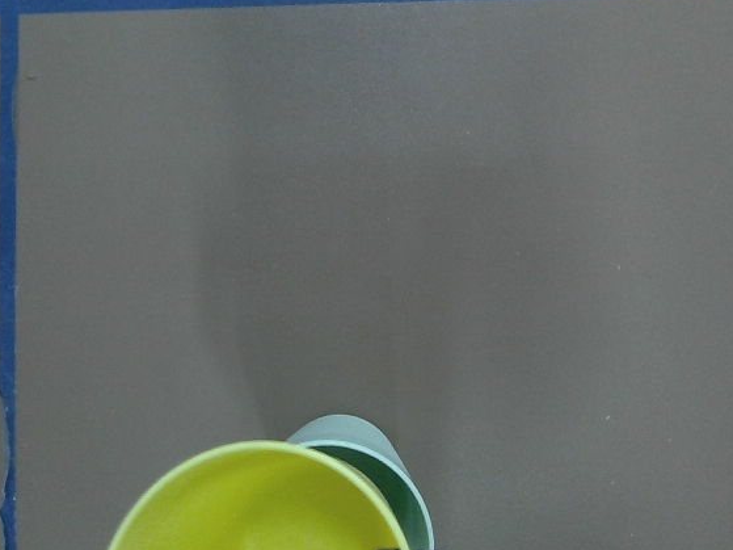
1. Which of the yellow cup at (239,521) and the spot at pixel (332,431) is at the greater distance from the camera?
The spot at pixel (332,431)
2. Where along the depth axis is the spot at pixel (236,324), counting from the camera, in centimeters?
Roughly 30.9 centimeters
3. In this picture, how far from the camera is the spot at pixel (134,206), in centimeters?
Roughly 30.8 centimeters
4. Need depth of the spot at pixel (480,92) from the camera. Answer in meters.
Roughly 0.305 meters
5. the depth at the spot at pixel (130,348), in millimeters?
Roughly 310 millimeters
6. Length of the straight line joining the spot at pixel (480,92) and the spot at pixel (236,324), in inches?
Roughly 6.7 inches
